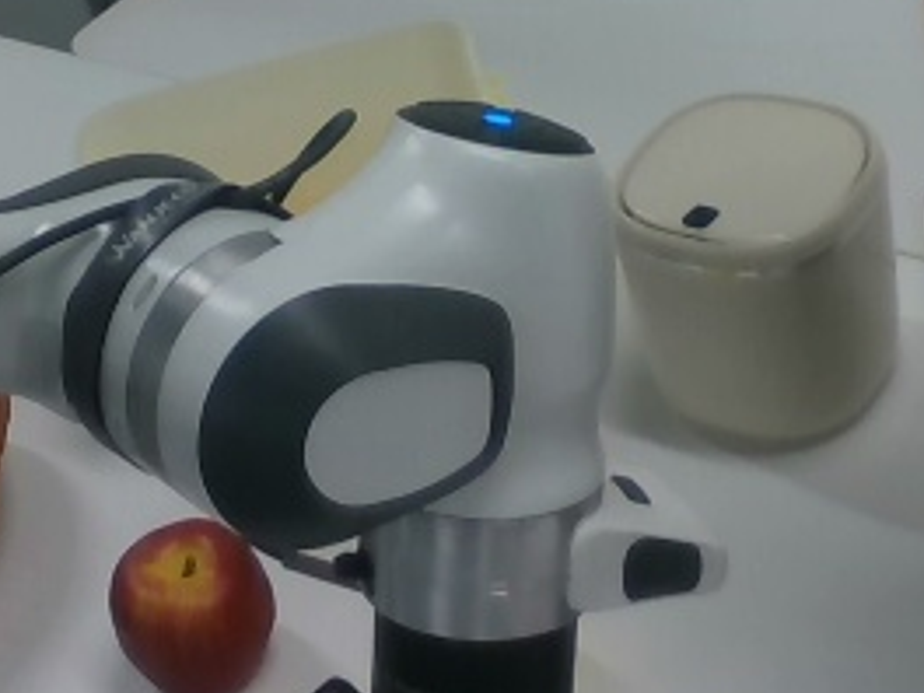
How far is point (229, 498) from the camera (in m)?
0.65
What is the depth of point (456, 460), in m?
0.67
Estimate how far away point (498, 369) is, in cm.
68.2
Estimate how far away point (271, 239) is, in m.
0.68
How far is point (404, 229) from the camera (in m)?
0.68
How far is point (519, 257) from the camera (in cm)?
69.2
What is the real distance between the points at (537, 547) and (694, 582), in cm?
7.2
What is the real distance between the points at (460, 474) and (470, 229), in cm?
7.8
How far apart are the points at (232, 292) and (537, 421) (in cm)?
12.2
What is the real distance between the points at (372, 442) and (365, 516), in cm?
2.6
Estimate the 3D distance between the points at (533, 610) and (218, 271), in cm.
17.1
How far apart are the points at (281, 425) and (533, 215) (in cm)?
11.2
